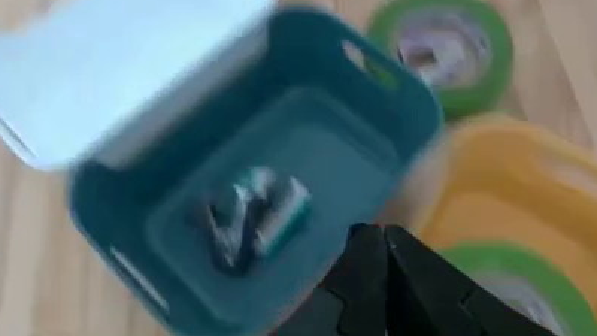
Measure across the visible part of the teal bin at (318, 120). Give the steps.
Actual size ≈ 20.4 cm
Edge pixels: (131, 288), (384, 55)
Size in pixels = √((384 - 131)² + (288 - 55)²) = 344 px
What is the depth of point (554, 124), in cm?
38.2
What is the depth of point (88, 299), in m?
0.325
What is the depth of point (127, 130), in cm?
29.4
